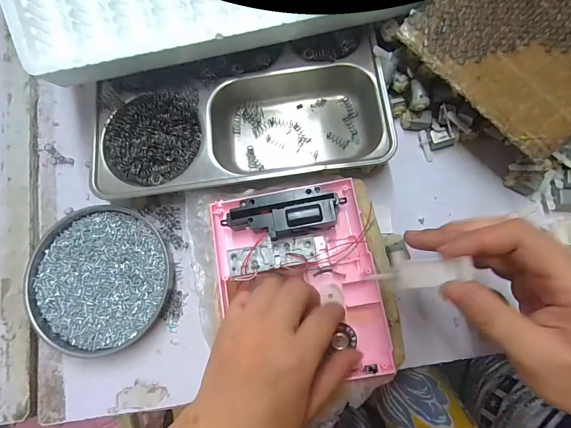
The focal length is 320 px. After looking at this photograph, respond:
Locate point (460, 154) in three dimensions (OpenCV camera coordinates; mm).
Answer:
(177, -60, 321)

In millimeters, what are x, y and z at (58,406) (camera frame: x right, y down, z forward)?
(-214, 182, 299)

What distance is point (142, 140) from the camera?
12.02 inches

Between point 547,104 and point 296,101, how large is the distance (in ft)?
0.720

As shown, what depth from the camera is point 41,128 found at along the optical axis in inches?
14.00

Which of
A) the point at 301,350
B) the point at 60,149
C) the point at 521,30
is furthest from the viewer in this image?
the point at 60,149

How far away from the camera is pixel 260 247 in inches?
11.03

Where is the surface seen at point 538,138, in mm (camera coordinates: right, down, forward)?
(206, -62, 258)

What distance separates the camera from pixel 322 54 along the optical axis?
0.305 metres

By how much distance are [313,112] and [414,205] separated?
0.140m

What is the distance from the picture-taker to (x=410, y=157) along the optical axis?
0.325m

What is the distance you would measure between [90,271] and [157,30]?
0.232 meters

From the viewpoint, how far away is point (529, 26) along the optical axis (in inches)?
10.34

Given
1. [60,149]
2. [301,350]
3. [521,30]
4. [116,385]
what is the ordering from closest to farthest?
[301,350] < [521,30] < [116,385] < [60,149]

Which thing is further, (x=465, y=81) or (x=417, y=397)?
(x=417, y=397)

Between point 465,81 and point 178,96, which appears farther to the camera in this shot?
point 178,96

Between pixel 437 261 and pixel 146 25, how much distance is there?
11.54 inches

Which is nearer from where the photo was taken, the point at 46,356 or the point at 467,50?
the point at 467,50

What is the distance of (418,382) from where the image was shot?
0.364m

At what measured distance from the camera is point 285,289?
230 millimetres

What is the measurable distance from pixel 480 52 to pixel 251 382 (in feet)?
1.025

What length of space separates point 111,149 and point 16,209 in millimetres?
133

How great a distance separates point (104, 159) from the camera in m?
0.305
